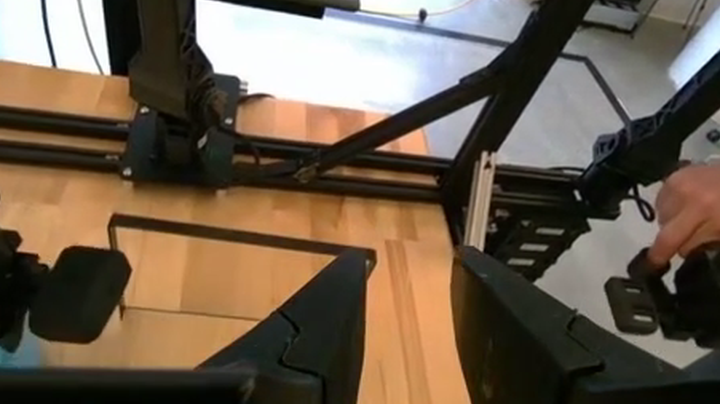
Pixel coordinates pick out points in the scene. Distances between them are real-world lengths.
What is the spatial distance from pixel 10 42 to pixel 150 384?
84.87 inches

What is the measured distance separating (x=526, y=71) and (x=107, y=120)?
1.710 feet

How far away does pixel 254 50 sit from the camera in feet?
6.982

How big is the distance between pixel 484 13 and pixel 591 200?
2.425 meters

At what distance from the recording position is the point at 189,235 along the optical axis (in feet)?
1.963

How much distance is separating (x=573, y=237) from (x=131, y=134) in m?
0.657

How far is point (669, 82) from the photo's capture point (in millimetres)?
2977

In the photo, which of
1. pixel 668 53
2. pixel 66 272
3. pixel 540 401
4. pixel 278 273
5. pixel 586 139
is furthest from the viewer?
pixel 668 53

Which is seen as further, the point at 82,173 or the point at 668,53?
the point at 668,53

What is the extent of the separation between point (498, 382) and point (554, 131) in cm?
236.8

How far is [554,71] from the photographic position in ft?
8.676

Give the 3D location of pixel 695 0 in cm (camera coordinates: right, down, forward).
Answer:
(207.3, -124.3, 309.7)

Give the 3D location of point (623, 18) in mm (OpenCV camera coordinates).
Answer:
(1621, -1130, 3101)

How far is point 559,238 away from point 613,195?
107mm

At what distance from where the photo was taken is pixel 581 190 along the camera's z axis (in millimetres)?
782

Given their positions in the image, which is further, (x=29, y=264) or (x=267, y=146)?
(x=267, y=146)

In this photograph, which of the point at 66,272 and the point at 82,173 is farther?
the point at 82,173

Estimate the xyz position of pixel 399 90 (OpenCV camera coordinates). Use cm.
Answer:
(17.2, -48.2, 220.6)

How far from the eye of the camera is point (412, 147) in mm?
783

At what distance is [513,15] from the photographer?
2997 mm

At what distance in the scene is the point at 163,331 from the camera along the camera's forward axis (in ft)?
1.690

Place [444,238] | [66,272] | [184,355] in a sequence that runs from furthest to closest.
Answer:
[444,238] > [184,355] > [66,272]

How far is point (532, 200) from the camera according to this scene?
0.770 meters
